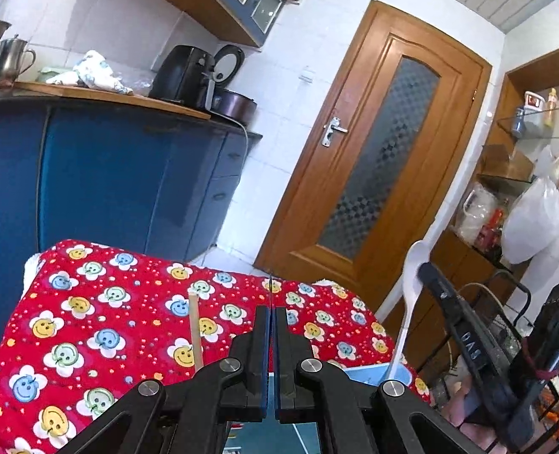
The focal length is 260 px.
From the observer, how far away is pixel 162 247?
102.2 cm

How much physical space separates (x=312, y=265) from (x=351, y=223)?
0.342m

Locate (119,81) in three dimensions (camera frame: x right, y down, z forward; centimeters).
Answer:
(-37.0, -35.1, 45.8)

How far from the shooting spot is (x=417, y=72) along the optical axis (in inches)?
45.87

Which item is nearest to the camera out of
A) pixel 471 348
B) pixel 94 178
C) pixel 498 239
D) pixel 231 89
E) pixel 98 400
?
pixel 471 348

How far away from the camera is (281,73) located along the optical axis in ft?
4.422

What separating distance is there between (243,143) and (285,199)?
1.340 ft

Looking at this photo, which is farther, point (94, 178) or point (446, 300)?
point (94, 178)

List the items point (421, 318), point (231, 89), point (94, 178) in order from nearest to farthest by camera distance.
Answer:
point (94, 178), point (421, 318), point (231, 89)

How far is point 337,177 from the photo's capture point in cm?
141.8

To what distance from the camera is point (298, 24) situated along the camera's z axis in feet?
4.067

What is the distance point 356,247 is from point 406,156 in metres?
0.613

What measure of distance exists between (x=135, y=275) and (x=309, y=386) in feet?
1.048

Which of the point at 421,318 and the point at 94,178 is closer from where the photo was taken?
the point at 94,178

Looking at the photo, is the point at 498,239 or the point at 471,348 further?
the point at 498,239

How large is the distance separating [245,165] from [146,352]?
4.600 feet

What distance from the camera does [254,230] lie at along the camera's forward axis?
1.617 m

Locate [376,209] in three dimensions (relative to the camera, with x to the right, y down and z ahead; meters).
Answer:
(0.556, -0.103, 1.428)

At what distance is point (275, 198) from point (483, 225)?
114.8cm

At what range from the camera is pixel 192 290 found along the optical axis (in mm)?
342

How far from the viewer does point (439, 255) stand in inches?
46.97

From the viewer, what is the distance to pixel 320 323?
0.392 meters

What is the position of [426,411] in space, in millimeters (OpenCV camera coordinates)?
(41, 49, 49)
